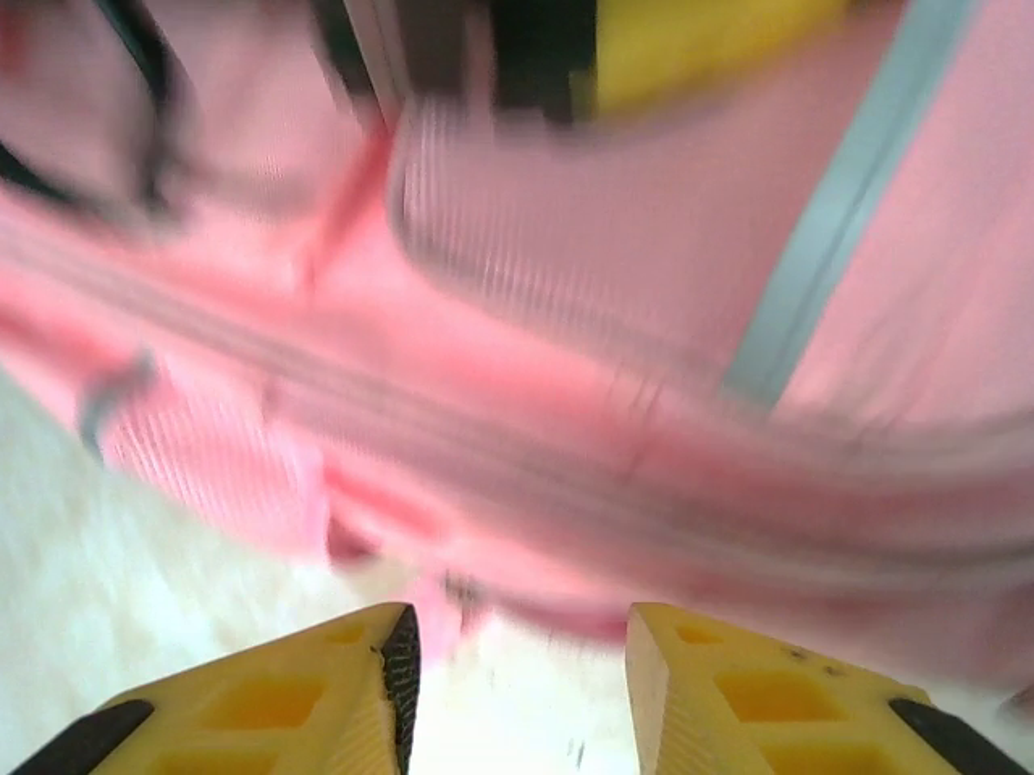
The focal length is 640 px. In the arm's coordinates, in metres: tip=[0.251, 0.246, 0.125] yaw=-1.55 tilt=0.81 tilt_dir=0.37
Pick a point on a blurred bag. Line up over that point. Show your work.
Blurred bag: at (647, 242)
Where the gripper would land: (598, 619)
Error right in the picture ≈ 0.020 m
Error up in the picture ≈ 0.071 m
Picture right, in the arm's axes = (cos(yaw), sin(yaw)) = (cos(-1.55), sin(-1.55)) = (0.021, -1.000)
Picture up, in the arm's axes = (-sin(yaw), cos(yaw)) = (1.000, 0.021)
Move = error right × picture right + error up × picture up = 0.020 × (0.021, -1.000) + 0.071 × (1.000, 0.021) = (0.071, -0.019) m
Target = tip + move = (0.251, 0.246) + (0.071, -0.019) = (0.322, 0.227) m
Distance to move = √(0.071² + (-0.019)²) = 0.073 m
Lined up before the move (within 0.02 m)? 0.073 ≥ 0.02, so no
